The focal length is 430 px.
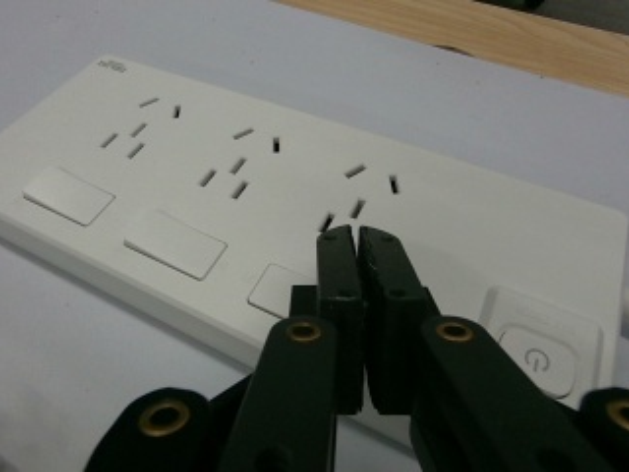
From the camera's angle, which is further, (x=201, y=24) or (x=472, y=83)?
(x=201, y=24)

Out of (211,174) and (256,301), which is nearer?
(256,301)

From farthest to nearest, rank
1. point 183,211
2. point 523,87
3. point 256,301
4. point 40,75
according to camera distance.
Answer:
point 40,75, point 523,87, point 183,211, point 256,301

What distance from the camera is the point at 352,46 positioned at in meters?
0.227

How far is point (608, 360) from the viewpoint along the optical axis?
4.06 inches

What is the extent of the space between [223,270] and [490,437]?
0.088 meters

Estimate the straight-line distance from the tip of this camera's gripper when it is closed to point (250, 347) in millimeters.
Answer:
35

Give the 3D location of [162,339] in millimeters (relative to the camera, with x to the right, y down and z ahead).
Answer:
(-49, 33, 137)

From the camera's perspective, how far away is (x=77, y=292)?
148mm

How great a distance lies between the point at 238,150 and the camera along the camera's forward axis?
0.149 m

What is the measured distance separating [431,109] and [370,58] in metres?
0.049

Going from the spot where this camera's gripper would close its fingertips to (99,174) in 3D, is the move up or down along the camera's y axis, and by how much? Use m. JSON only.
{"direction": "up", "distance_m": 0.028}

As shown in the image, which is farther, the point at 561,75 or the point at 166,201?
the point at 561,75

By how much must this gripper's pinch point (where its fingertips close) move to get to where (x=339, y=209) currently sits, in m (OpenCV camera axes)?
(-0.002, -0.015, 0.021)

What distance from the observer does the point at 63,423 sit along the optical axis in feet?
0.404

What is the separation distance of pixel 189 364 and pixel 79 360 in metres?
0.035

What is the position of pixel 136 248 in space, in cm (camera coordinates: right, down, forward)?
(-5.3, 0.4, 12.7)

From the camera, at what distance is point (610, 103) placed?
0.194 metres

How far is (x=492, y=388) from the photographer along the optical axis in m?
0.054

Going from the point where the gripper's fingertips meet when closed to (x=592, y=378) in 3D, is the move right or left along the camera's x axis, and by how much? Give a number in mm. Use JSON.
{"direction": "right", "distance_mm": 56}

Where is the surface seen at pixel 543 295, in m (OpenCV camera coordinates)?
(0.061, 0.016, 0.113)

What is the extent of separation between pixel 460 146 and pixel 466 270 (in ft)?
0.268

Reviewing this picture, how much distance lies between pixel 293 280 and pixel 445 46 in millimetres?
212

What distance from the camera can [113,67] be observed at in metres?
0.181

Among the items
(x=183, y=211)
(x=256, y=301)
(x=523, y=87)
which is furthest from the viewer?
(x=523, y=87)

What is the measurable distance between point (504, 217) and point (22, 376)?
0.510ft

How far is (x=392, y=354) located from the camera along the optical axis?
0.066 meters
